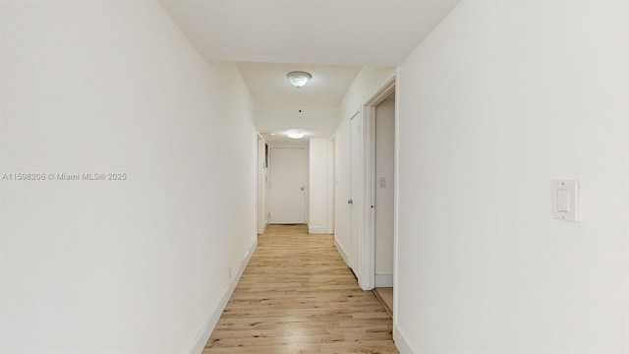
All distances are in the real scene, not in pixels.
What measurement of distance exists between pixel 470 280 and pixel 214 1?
1697 millimetres

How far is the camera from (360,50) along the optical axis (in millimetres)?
1790

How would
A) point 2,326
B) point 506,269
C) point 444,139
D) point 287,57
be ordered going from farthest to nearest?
point 287,57
point 444,139
point 506,269
point 2,326

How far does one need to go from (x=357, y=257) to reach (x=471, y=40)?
257 cm

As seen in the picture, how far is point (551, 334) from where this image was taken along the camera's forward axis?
2.80ft

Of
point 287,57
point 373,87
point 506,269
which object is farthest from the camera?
point 373,87

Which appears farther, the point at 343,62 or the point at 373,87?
the point at 373,87

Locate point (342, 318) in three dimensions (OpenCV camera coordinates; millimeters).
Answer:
(241, 1216, 2436)

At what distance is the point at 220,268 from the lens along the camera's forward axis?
2.43 meters

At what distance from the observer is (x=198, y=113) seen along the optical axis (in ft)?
6.15

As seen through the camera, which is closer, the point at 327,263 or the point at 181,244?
the point at 181,244

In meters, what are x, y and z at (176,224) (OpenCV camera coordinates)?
(-0.77, 0.26, 1.57)

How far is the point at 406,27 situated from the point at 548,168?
1.03 metres

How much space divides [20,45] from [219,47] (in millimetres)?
1168

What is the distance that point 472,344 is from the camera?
4.01ft

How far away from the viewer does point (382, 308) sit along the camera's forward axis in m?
2.63

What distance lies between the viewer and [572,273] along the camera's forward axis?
79cm

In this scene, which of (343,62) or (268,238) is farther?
(268,238)

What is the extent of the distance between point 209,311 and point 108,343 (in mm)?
1236

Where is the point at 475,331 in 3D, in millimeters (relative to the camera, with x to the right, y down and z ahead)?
(686, 661, 1206)

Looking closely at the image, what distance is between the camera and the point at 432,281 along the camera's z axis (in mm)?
1570

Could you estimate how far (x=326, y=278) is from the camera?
3.35 metres

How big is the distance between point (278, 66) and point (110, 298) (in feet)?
8.34
